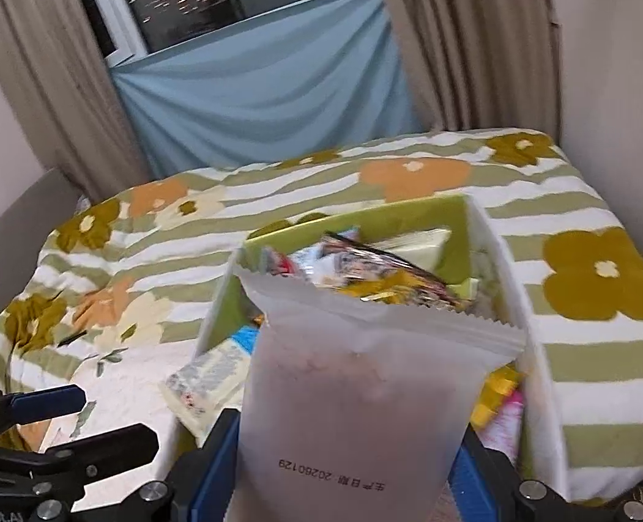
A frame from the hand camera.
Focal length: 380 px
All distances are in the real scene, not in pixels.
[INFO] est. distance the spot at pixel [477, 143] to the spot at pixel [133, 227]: 118 centimeters
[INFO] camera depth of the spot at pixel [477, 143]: 106 centimeters
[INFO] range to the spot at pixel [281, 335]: 10 centimeters
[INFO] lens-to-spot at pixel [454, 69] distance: 112 centimeters
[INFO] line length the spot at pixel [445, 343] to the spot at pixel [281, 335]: 4 centimeters
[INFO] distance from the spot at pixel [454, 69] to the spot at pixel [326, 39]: 50 centimeters
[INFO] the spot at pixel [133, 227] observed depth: 123 centimeters
